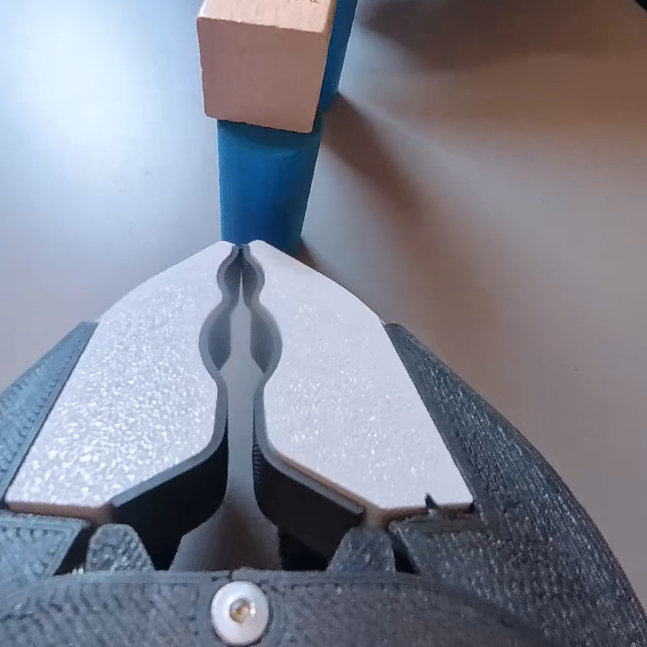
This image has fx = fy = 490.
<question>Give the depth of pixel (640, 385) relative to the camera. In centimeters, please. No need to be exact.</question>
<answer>18 cm, roughly.</answer>
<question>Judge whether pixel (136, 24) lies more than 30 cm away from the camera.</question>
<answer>no</answer>
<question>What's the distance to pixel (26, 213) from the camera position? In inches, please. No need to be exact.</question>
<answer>7 in.</answer>
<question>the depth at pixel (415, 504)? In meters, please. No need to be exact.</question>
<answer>Depth: 0.07 m.</answer>
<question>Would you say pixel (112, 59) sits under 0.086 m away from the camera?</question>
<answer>no</answer>
